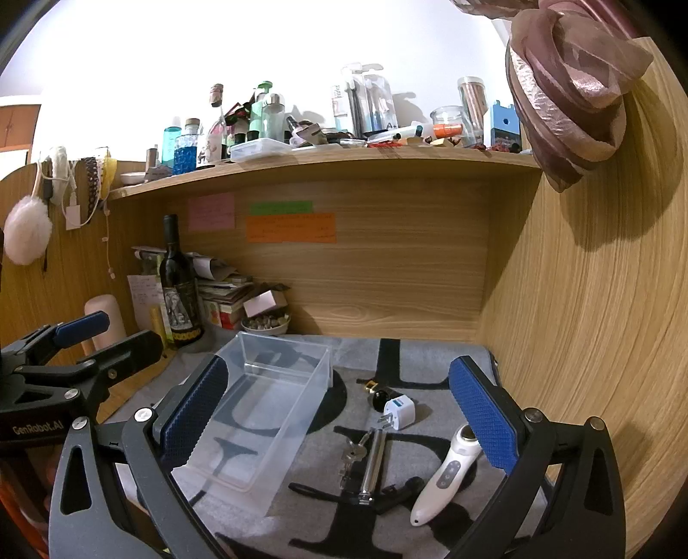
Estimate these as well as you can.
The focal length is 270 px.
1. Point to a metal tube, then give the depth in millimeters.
<372, 465>, 244 millimeters
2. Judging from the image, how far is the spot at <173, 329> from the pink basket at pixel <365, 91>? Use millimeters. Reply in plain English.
I can't tell, because I don't see any pink basket.
